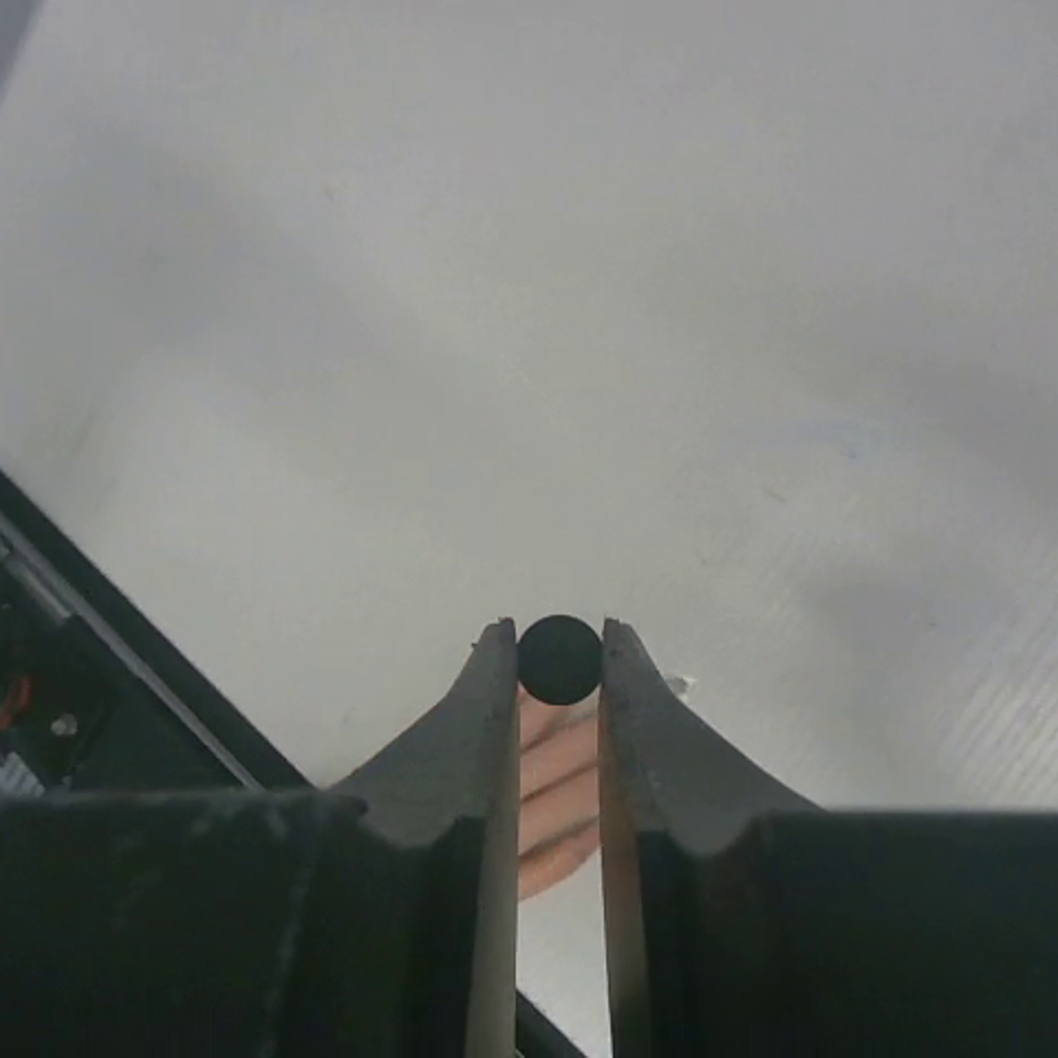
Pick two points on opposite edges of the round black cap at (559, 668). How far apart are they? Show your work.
Real span ≈ 1.4 cm
Edge pixels: (559, 616), (559, 704)
Span in the image = 704 - 616 = 88 px
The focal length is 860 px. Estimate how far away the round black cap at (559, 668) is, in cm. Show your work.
Distance = focal length · real span / span in the image = 860 · 1.4 / 88 = 13.7 cm
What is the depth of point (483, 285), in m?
0.435
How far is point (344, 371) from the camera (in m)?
0.465
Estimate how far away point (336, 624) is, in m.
0.463
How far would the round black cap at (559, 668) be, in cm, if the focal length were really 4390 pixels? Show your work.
Distance = focal length · real span / span in the image = 4390 · 1.4 / 88 = 69.8 cm
